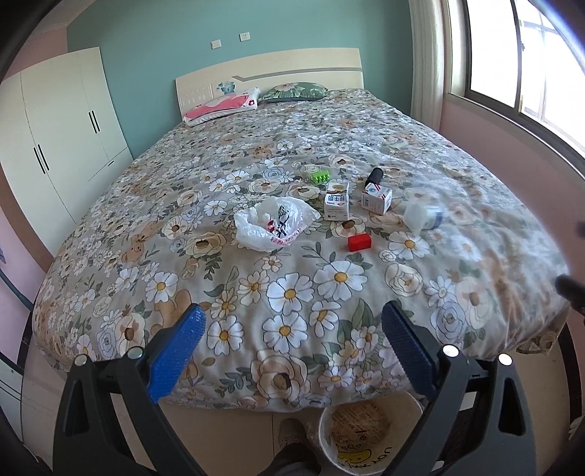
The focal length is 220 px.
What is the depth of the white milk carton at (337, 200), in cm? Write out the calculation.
Actual size ≈ 5.0 cm
Edges: (324, 200), (348, 200)
Apparent size = 348 - 324 = 24 px
Depth = focal length · actual size / apparent size = 220 · 5.0 / 24 = 45.8 cm
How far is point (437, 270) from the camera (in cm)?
32.2
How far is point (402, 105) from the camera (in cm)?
184.0
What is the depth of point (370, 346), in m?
0.274
